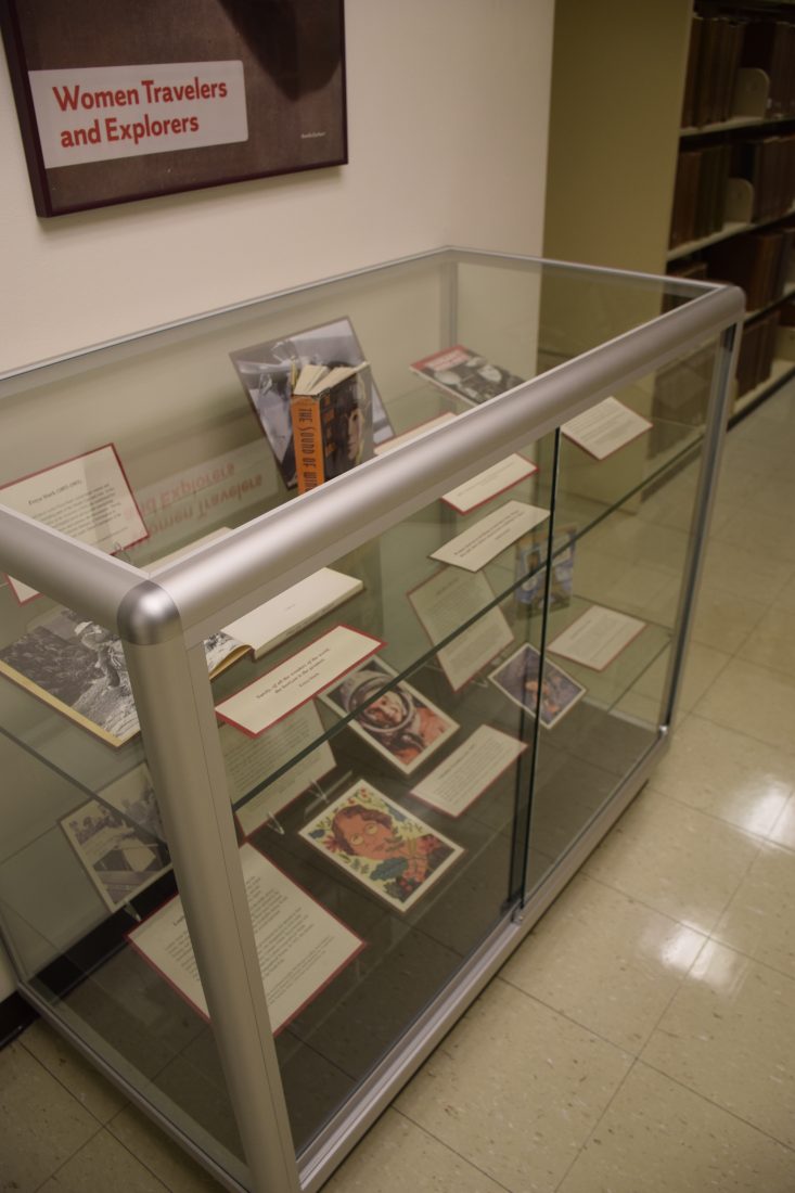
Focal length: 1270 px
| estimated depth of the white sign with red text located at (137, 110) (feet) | 5.2 |
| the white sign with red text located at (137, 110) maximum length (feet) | 0.9 |
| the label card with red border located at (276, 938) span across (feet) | 0.8 |
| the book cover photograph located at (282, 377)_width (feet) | 0.6 |
